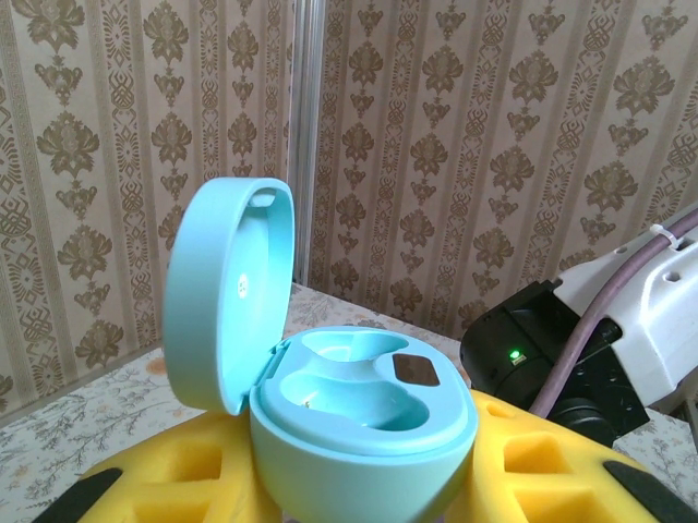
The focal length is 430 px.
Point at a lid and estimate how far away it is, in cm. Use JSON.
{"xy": [207, 280], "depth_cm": 5.6}
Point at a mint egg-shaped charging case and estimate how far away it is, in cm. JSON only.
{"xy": [340, 447], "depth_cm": 5.8}
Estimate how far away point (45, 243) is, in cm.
49.6
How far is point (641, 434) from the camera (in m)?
0.559
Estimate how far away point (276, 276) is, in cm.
10.5
